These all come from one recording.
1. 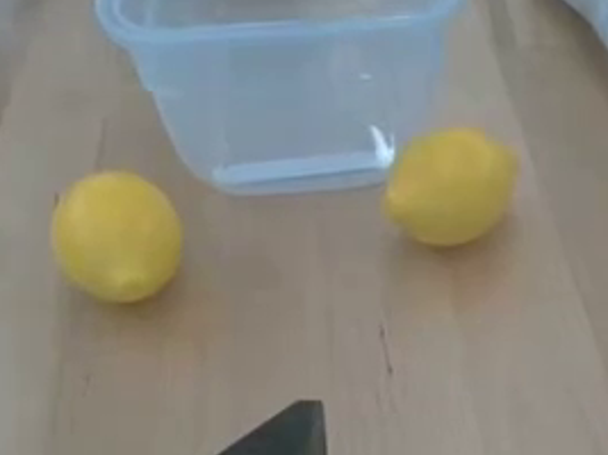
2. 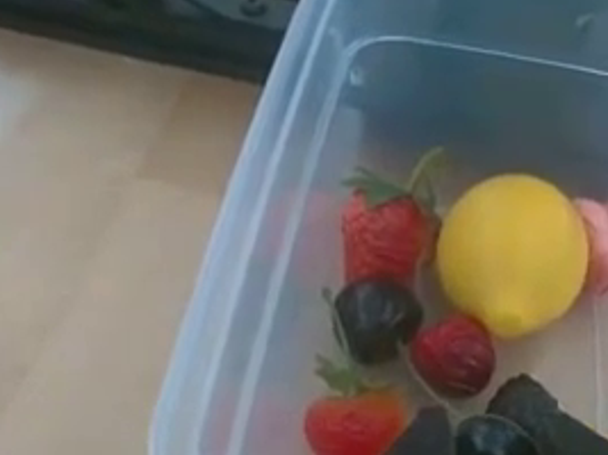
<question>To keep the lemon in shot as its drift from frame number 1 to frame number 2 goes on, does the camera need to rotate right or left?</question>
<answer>right</answer>
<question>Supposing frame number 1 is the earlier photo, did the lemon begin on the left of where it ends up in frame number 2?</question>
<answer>yes</answer>
